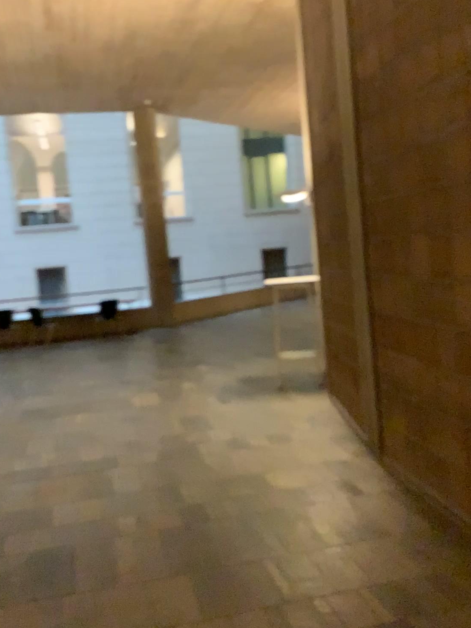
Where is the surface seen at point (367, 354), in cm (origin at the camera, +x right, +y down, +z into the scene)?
(93, 29, 489)

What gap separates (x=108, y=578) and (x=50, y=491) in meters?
1.40

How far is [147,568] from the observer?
3477 mm

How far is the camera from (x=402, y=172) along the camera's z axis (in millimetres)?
3954

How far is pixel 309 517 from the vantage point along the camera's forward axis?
3.94 metres

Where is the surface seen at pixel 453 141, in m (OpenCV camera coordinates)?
(1.06, -0.84, 3.31)

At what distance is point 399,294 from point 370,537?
1434mm

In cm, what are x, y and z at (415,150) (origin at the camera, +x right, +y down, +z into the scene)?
(99, -90, 375)

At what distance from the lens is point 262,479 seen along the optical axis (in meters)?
4.62

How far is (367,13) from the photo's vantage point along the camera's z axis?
4.22 m

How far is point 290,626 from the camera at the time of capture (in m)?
2.88

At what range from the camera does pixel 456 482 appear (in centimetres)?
365

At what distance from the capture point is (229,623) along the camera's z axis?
2.94 meters

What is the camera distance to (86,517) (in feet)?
13.8
